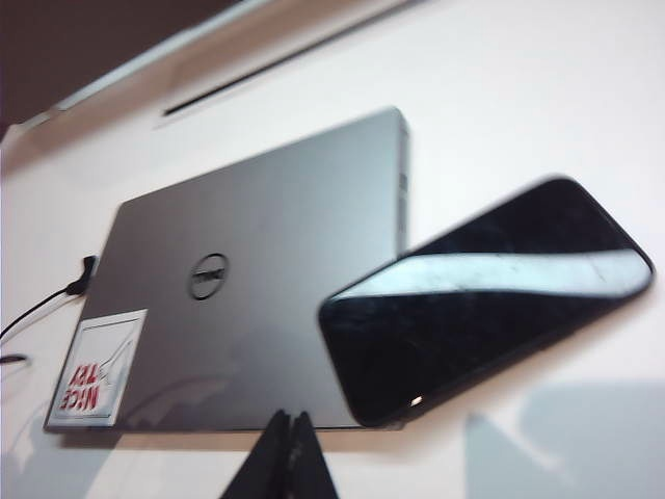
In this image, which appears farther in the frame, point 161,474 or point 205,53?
point 205,53

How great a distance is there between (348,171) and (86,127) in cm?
54.8

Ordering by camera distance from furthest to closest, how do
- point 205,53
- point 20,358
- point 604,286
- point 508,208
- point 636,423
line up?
1. point 205,53
2. point 20,358
3. point 508,208
4. point 604,286
5. point 636,423

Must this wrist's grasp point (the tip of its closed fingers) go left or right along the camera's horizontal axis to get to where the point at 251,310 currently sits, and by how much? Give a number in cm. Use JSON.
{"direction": "left", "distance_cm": 5.2}

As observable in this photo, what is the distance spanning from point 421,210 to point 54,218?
1.731 ft

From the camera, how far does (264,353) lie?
30.7 centimetres

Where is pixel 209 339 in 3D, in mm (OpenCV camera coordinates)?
(-93, 66, 340)

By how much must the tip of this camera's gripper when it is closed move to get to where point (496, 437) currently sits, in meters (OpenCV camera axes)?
(0.086, 0.055, 0.135)

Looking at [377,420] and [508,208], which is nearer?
[377,420]

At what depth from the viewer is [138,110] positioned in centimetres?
64.5

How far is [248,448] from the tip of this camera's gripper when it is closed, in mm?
232

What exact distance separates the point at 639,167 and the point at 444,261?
0.115 meters

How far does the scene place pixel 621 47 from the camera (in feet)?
0.972

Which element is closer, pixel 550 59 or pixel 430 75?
pixel 550 59

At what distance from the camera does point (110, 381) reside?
14.81 inches

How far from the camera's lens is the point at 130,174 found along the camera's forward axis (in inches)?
22.51

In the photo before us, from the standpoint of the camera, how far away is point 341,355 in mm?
260

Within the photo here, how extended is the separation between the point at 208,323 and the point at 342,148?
165 millimetres

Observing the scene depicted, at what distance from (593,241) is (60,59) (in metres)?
0.750

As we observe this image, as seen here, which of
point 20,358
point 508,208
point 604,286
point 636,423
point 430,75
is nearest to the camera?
point 636,423

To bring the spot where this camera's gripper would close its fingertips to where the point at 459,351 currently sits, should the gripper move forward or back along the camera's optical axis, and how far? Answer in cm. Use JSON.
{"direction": "forward", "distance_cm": 14.0}

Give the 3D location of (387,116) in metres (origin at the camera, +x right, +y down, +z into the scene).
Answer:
(0.036, -0.097, 0.350)

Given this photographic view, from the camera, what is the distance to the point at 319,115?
428mm

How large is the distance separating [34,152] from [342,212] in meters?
0.698

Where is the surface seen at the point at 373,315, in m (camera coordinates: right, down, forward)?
(0.020, 0.038, 0.263)

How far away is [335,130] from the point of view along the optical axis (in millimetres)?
375

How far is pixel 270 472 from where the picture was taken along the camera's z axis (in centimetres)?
7.9
